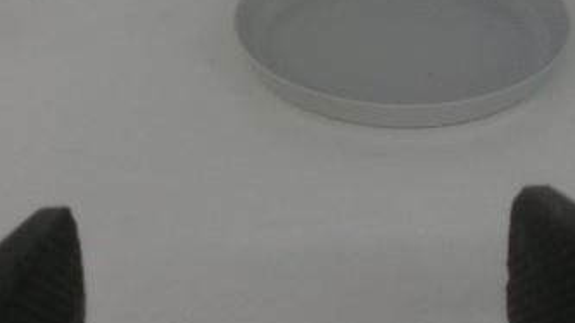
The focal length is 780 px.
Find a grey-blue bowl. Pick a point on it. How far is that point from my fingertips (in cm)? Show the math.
Where the fingertips would meet: at (302, 256), depth ≈ 11.9 cm
Grey-blue bowl: at (403, 28), depth ≈ 46.7 cm
Forward = object depth - fingertip depth = 46.7 - 11.9 = 34.8 cm
Right of the fingertips ≈ 7.2 cm
Down from the fingertips ≈ -4.5 cm
Total distance = sqrt(forward^2 + right^2 + down^2) = sqrt(34.8^2 + 7.2^2 + (-4.5)^2) = 35.8 cm
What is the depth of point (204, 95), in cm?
42.3
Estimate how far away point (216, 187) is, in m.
0.36
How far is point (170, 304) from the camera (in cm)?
30.1
